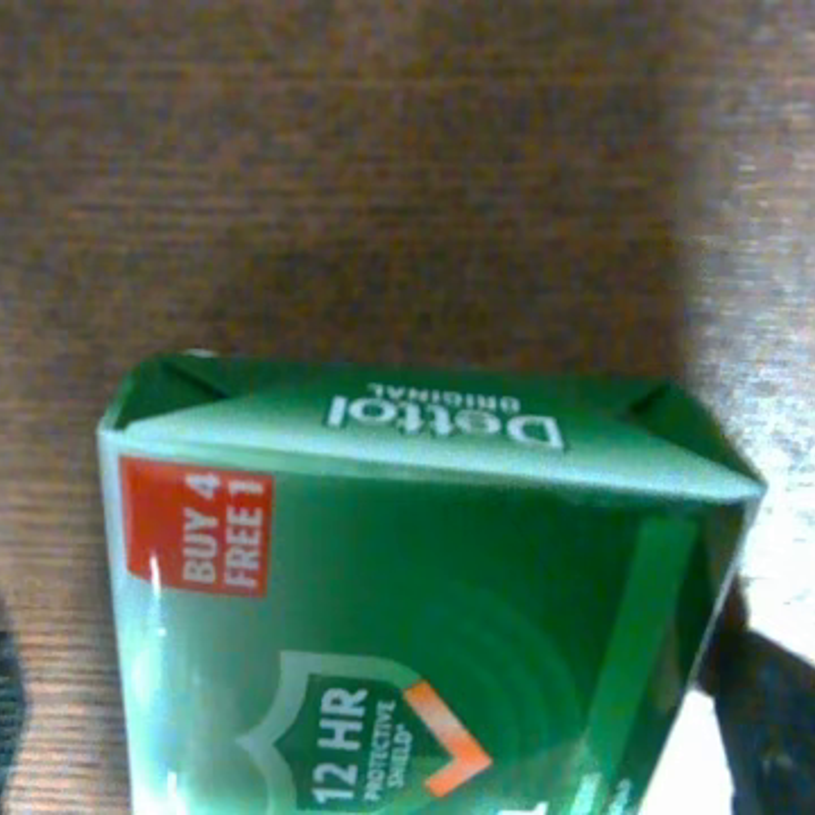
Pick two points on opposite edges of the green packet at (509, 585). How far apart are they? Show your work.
True size: about 5.2 cm
Edges: (114, 585), (725, 585)
Apparent size = 725 - 114 = 611 px
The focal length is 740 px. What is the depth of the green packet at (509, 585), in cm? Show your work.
Depth = focal length * true size / apparent size = 740 * 5.2 / 611 = 6.3 cm
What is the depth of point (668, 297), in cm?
7.8
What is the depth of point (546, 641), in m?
0.063
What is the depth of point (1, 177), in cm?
7.4
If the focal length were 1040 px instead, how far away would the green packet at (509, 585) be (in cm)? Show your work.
Depth = focal length * true size / apparent size = 1040 * 5.2 / 611 = 8.9 cm
